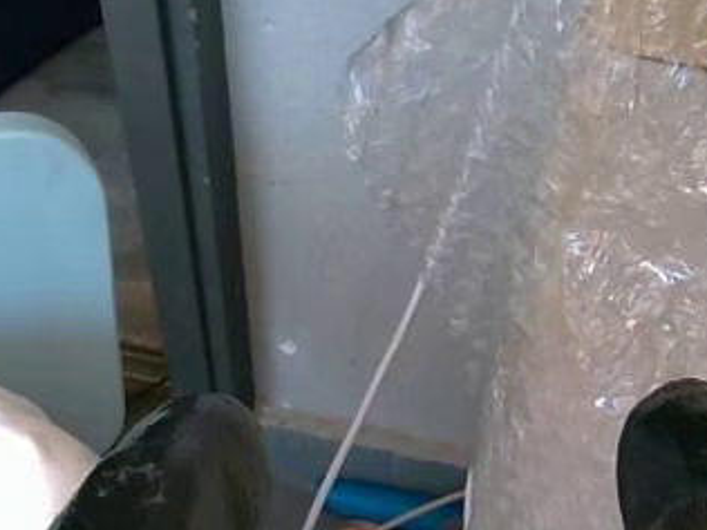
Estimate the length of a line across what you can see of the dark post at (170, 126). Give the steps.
Actual size ≈ 9.2 cm
Opposite edges: (124, 133), (229, 119)
Size in pixels = √((229 − 124)² + (133 − 119)²) = 106 px
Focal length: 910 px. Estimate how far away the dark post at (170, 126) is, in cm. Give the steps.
Distance = focal length × actual size / size in pixels = 910 × 9.2 / 106 = 79.0 cm
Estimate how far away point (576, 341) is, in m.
0.182
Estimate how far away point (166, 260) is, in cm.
88.3
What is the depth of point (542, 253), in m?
0.181
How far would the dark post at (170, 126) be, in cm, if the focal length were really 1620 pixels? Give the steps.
Distance = focal length × actual size / size in pixels = 1620 × 9.2 / 106 = 140.6 cm
